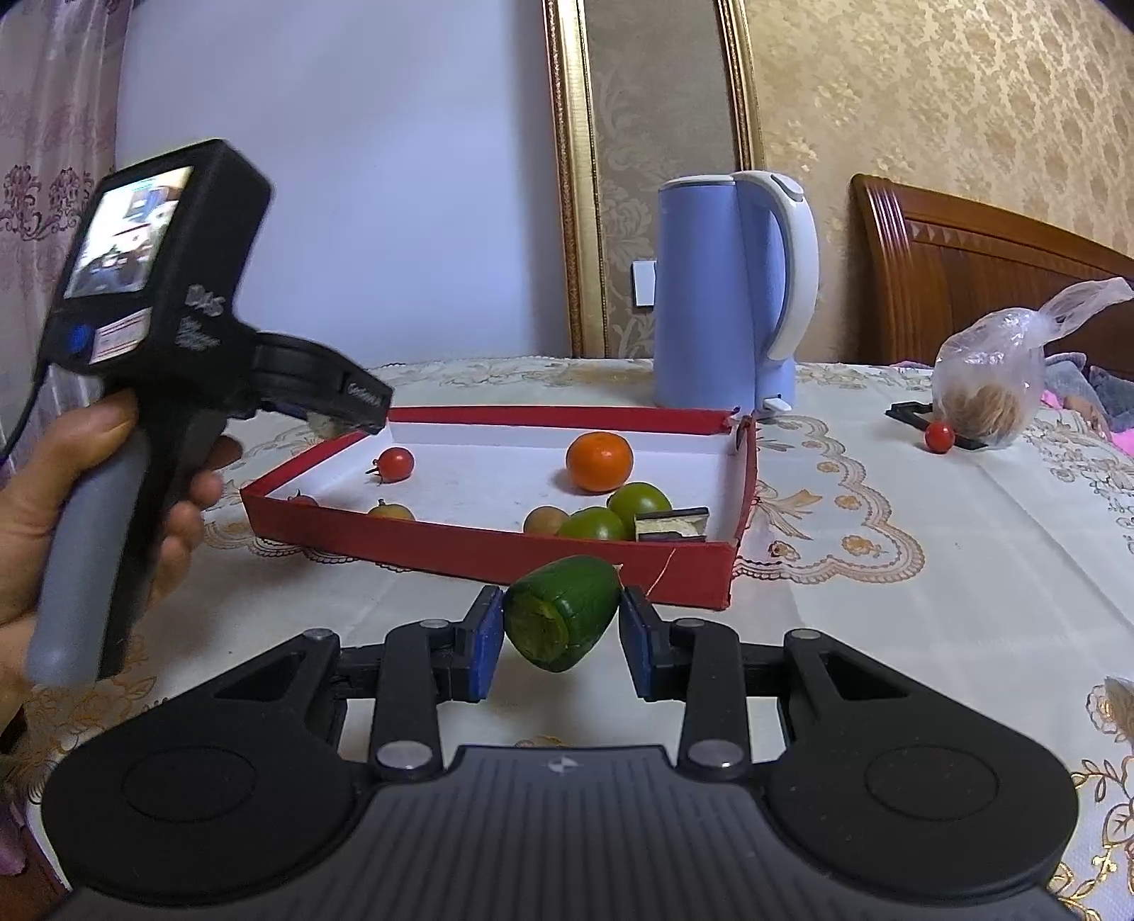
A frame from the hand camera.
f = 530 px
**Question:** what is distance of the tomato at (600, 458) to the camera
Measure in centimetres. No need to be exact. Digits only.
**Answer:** 33

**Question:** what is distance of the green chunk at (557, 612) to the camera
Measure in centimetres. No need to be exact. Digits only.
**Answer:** 12

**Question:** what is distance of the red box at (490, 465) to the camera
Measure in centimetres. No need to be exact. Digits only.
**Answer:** 40

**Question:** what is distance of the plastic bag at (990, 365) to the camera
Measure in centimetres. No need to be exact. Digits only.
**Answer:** 32

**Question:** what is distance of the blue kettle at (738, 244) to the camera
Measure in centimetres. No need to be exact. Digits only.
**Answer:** 42

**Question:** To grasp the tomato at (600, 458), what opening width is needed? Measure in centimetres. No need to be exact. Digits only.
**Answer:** 4

